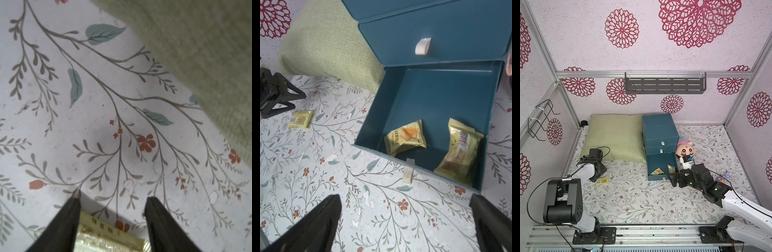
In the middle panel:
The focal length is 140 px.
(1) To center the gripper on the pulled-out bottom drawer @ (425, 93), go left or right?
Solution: right
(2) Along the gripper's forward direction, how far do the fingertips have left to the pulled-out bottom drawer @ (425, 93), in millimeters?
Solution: 217
